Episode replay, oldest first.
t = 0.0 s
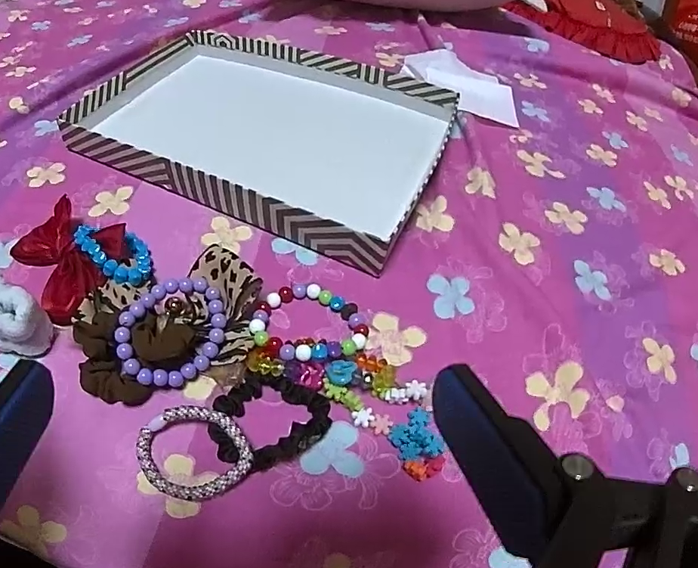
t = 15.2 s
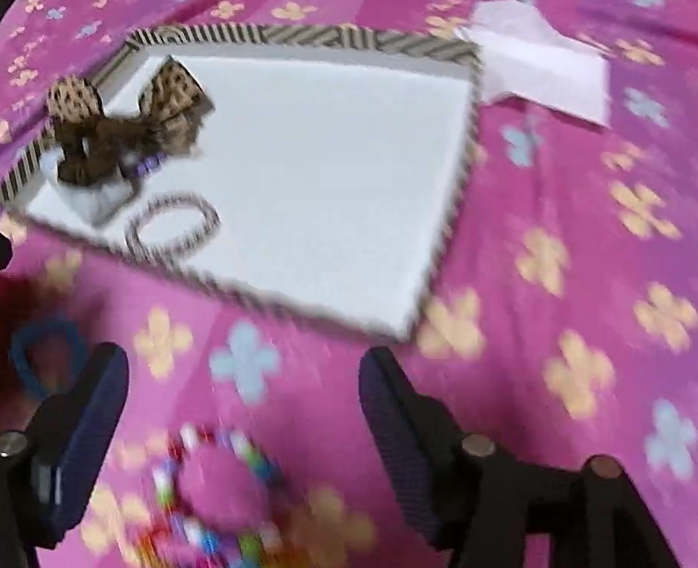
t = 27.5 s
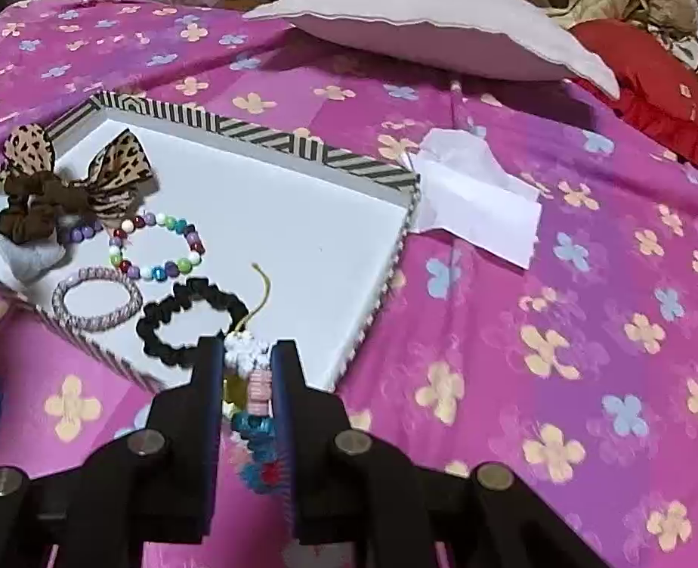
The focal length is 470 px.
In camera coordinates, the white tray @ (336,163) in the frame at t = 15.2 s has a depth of 30.0 cm.
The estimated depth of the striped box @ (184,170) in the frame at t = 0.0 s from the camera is 33.2 cm.
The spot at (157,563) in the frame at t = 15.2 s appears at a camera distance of 18.8 cm.
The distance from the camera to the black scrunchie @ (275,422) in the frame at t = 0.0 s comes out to 25.3 cm.
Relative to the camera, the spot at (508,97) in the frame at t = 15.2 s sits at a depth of 31.7 cm.
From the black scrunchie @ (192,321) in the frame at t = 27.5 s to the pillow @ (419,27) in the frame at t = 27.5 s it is 37.3 cm.
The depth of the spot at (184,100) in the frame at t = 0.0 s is 46.5 cm.
